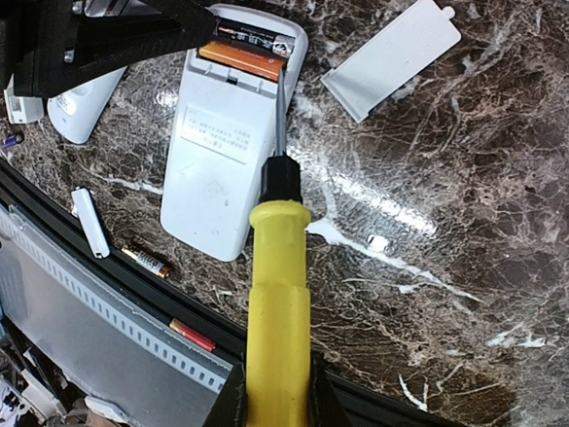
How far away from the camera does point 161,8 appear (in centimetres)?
10.7

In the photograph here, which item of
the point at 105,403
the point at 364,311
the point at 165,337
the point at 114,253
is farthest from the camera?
the point at 105,403

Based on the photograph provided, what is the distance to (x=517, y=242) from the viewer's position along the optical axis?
14.4cm

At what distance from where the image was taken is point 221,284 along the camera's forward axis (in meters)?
0.228

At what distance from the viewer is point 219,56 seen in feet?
0.453

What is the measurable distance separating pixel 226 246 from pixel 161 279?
9.9 cm

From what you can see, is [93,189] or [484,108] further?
[93,189]

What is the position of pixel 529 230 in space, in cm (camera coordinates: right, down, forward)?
(12.5, 0.9, 13.9)

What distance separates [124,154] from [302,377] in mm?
187

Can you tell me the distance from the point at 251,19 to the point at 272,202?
89 mm

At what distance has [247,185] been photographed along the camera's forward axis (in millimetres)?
162

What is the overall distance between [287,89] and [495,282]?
150mm

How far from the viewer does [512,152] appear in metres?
0.127

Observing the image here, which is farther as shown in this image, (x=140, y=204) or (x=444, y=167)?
(x=140, y=204)

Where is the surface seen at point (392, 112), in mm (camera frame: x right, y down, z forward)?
(48, -45, 139)

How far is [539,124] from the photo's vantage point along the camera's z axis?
0.116 m

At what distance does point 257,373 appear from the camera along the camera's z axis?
7.6 cm

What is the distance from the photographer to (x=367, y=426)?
10.20 inches

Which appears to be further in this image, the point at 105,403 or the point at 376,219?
the point at 105,403

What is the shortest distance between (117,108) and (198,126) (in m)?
0.078

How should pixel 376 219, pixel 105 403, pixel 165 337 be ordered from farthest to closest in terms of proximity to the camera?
pixel 105 403 > pixel 165 337 > pixel 376 219

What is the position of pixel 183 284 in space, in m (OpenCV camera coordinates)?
(-0.077, 0.054, 0.243)

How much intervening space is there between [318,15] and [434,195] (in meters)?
0.099
